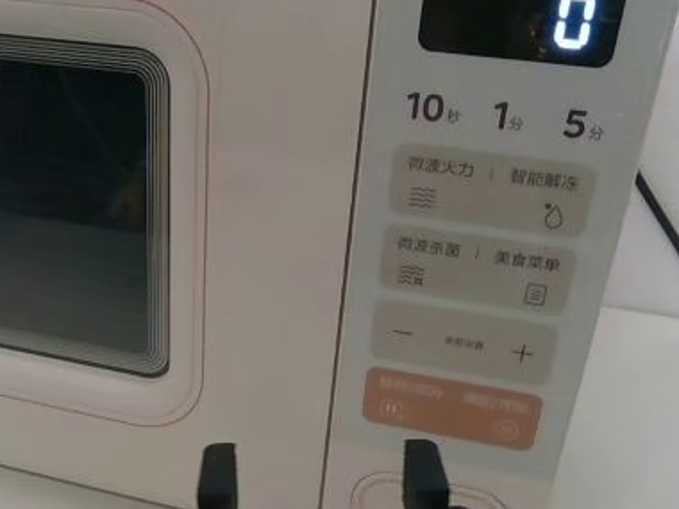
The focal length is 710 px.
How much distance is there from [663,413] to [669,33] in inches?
11.15

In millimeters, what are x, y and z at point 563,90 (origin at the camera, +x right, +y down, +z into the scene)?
(64, -48, 207)

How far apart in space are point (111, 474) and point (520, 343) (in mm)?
181

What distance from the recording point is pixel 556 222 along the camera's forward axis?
0.223 m

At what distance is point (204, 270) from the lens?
0.251 m

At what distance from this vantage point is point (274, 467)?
0.281 m

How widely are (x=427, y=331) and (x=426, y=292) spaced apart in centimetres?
1.5

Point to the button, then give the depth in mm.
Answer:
(386, 500), 277 mm

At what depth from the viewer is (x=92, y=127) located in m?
0.237

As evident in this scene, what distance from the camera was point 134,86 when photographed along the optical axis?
0.228 meters

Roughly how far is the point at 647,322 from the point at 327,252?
0.359 m

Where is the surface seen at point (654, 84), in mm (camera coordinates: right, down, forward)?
(88, -48, 203)

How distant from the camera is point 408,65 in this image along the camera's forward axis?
0.211m

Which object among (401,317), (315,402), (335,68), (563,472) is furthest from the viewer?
(563,472)

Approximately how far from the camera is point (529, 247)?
22.7 centimetres

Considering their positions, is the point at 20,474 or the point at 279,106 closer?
the point at 279,106

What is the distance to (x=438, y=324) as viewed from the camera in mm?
243

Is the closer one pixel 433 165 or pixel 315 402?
pixel 433 165
